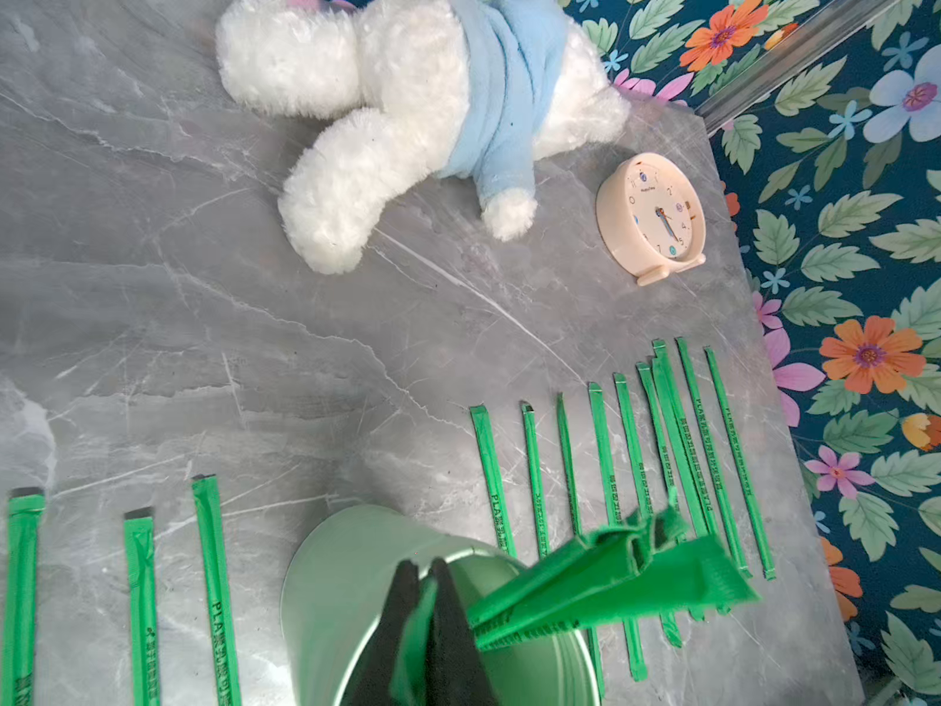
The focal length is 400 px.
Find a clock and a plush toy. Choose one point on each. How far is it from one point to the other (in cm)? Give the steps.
Clock: at (648, 209), depth: about 42.5 cm
Plush toy: at (464, 86), depth: about 26.0 cm
Offset across the image: about 21.5 cm
Depth offset = 42.5 - 26.0 = 16.5 cm
Distance = sqrt(offset across the image^2 + depth offset^2) = sqrt(21.5^2 + 16.5^2) = 27.1 cm
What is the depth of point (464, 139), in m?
0.279
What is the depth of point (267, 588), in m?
0.243
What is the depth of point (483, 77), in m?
0.264
